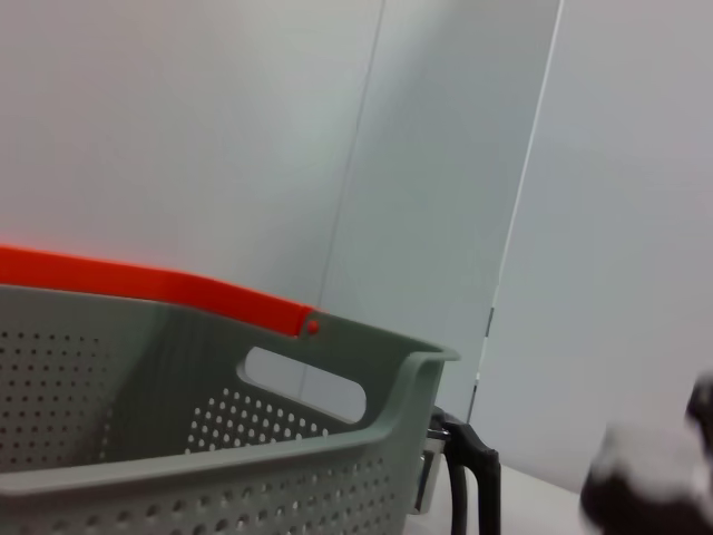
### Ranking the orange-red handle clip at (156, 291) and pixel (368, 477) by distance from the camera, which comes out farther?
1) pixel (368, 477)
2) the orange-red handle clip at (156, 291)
2) the orange-red handle clip at (156, 291)

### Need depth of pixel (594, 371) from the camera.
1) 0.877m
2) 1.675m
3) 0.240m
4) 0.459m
1) 0.877m

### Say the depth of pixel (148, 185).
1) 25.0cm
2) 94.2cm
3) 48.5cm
3) 48.5cm

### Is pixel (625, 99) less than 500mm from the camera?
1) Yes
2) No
2) No

